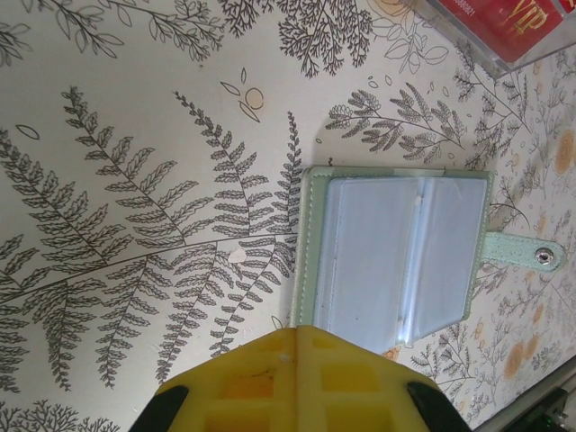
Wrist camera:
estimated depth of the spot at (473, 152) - 21.9cm
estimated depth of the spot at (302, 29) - 13.0cm
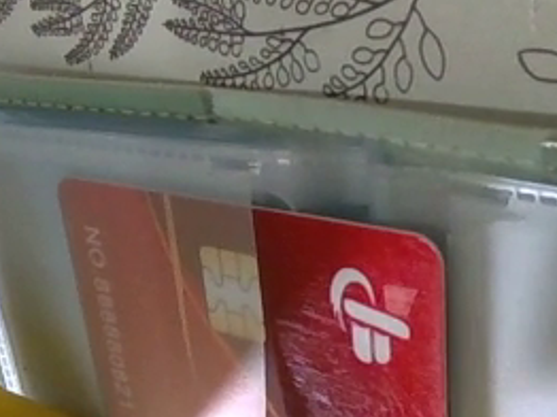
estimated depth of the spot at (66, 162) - 11.4cm
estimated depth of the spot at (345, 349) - 9.3cm
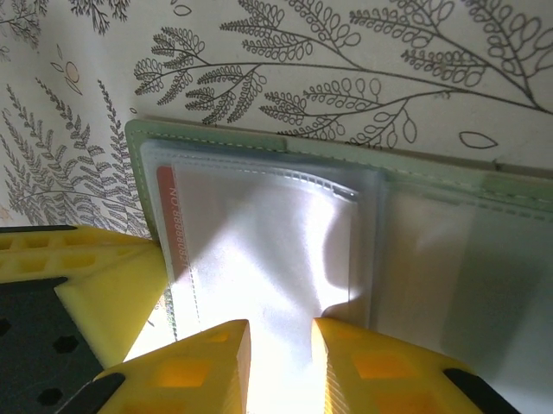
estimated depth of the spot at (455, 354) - 8.1cm
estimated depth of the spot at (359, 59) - 7.0cm
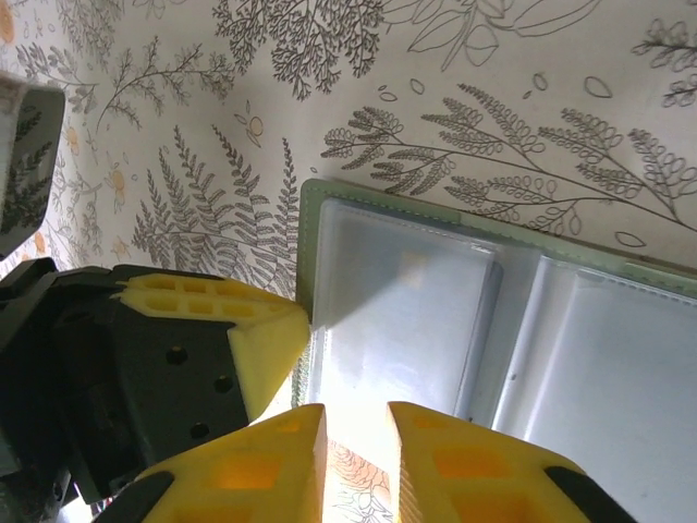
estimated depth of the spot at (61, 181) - 29.8cm
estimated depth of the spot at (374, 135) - 13.8cm
